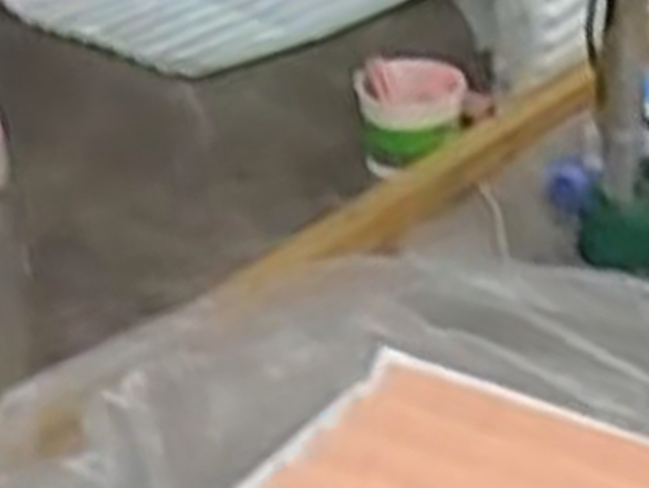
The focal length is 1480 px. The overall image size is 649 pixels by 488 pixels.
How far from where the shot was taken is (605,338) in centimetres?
76.7

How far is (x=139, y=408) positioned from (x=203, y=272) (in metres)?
0.329

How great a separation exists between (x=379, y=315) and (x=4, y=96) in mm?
614

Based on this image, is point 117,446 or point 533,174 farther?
point 533,174

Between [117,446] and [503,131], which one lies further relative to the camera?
[503,131]

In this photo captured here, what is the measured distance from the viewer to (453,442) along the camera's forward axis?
670 mm

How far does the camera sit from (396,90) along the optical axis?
1.088m

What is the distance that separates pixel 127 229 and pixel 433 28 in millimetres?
440

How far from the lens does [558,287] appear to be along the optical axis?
769mm

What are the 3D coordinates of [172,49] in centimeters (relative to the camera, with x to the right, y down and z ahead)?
(-13.6, -17.7, 137.4)

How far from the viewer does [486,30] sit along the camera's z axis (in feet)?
4.075

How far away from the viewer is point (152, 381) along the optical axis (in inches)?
26.60

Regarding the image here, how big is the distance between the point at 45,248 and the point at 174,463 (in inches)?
15.06

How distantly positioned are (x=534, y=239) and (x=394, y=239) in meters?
0.118

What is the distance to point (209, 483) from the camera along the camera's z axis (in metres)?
0.691

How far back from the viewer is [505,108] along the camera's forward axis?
111.6cm

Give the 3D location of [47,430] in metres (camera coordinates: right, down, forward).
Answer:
(-0.128, 0.087, 0.710)

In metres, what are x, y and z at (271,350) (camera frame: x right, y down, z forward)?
(-0.024, 0.049, 0.696)

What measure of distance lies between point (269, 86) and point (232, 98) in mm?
38

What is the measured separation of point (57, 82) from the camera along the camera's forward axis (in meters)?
1.276
